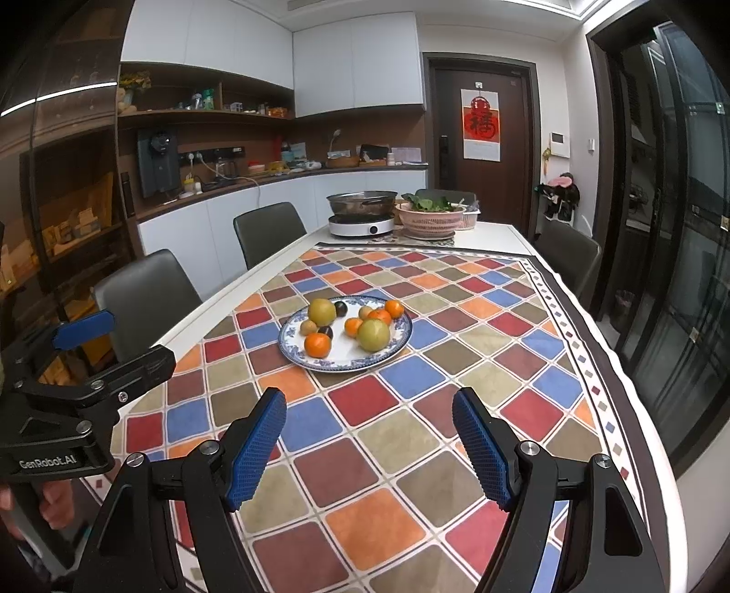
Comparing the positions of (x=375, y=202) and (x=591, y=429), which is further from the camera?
(x=375, y=202)

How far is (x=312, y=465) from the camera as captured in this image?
0.257m

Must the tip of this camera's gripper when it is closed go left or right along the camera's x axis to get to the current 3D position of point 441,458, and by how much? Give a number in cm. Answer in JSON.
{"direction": "right", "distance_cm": 7.3}

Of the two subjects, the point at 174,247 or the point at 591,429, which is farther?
the point at 174,247

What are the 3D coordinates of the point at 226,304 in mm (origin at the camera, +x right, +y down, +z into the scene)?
(-330, -24, 589)

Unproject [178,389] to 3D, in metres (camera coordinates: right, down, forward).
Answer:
(-0.294, 0.116, 0.350)

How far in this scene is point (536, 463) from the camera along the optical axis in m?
0.066

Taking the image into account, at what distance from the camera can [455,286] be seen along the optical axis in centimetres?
59.8

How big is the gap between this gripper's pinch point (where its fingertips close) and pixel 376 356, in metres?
0.264

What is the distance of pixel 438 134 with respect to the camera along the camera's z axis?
2008 mm

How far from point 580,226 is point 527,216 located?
539 mm

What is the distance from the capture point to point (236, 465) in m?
0.069

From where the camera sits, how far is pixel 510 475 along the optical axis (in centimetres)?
6.6

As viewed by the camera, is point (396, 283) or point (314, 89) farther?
point (314, 89)

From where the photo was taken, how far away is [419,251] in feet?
2.705

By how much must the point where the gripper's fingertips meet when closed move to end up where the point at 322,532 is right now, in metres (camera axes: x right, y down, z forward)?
(-0.043, 0.157, 0.063)

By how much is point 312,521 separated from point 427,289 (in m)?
0.494

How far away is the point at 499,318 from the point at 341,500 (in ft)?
1.333

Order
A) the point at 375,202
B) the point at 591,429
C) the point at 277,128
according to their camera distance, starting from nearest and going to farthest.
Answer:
the point at 591,429, the point at 375,202, the point at 277,128

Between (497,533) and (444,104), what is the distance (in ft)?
8.794

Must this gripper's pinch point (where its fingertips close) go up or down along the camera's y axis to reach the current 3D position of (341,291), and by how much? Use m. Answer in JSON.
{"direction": "up", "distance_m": 0.086}

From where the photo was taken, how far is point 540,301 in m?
0.528

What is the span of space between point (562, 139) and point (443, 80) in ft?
3.718

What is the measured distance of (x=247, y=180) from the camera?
1352mm

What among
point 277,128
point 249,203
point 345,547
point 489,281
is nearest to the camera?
point 345,547

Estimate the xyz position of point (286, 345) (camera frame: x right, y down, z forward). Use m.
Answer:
(-0.128, 0.049, 0.422)

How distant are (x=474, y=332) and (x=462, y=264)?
32.5 cm
